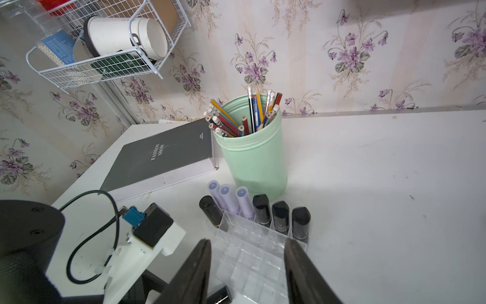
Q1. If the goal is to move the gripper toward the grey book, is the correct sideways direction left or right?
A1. Left

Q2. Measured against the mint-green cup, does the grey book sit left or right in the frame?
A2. Left

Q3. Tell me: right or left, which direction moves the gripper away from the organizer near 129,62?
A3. Right

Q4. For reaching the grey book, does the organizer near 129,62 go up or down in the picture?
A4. Down

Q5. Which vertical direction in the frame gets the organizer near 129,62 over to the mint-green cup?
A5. Down

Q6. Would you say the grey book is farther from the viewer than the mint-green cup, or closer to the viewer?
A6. Farther

